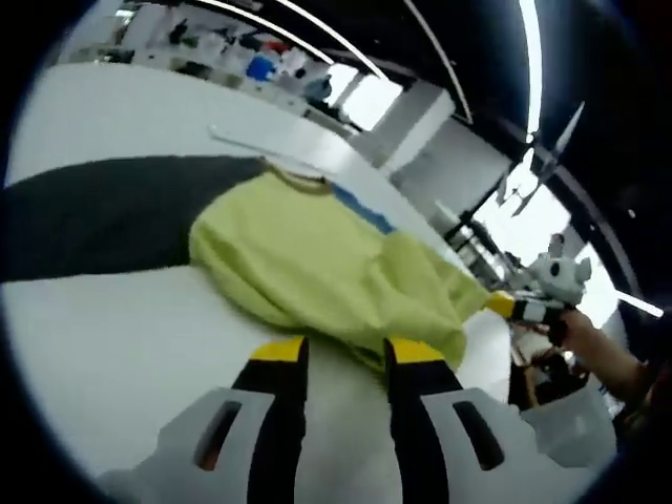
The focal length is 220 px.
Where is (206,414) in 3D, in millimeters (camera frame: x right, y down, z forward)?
(-44, 54, 45)

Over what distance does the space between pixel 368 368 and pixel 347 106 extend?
19.536 ft

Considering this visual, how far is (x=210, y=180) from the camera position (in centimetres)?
19.0

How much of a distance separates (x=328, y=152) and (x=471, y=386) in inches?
25.11

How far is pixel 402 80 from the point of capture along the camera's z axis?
4.08m

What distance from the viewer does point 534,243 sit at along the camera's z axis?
10.100 ft

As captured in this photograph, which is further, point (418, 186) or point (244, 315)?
point (418, 186)

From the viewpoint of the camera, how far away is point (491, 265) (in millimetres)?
1951

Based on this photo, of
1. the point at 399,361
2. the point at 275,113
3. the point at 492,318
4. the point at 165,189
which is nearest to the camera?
the point at 399,361

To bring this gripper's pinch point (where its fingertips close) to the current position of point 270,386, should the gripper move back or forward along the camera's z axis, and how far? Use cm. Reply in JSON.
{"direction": "back", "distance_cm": 5.7}

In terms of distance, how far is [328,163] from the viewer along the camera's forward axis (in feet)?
1.68

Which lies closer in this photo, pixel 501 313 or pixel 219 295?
pixel 219 295

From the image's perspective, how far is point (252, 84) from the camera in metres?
1.58

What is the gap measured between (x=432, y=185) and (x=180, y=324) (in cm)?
496.3

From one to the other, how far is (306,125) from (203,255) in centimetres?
83.0

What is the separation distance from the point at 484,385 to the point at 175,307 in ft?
1.18

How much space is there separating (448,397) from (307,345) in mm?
74

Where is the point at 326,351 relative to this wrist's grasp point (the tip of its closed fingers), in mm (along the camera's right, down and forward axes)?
(-10, 22, 18)

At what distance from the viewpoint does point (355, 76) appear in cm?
471.9

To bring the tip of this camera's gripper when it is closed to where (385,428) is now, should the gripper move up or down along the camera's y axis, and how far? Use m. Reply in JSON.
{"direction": "down", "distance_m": 0.076}

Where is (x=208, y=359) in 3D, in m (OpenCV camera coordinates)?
(-0.071, 0.059, 0.089)

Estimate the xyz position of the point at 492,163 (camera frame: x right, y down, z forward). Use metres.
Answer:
(3.142, -1.754, 3.725)

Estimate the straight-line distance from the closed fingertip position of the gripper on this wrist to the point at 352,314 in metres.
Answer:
0.01

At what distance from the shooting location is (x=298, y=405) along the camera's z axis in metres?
0.06

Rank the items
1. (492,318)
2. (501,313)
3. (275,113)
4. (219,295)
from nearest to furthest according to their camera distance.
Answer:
(219,295) < (501,313) < (492,318) < (275,113)

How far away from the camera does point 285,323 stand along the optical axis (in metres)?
0.13

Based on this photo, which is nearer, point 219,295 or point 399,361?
point 399,361
